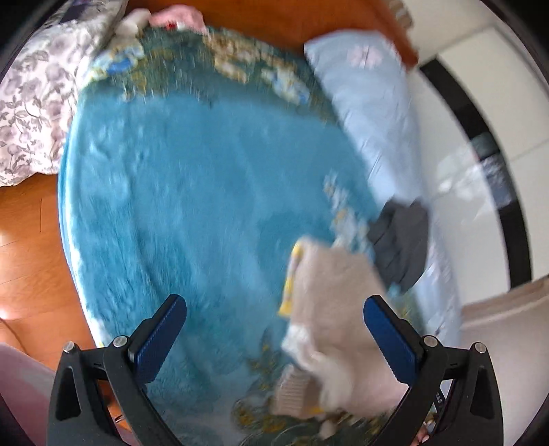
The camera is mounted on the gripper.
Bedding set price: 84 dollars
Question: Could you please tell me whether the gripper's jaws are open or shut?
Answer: The gripper's jaws are open.

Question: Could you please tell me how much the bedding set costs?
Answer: The bedding set costs 84 dollars.

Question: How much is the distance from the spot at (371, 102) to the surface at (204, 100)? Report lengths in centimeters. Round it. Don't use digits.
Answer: Sixty-three centimetres.

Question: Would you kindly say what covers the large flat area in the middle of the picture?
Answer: A teal floral blanket

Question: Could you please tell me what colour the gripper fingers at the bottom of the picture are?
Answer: The gripper fingers are black.

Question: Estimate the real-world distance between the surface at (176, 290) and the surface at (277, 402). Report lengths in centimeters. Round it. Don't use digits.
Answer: Nineteen centimetres.

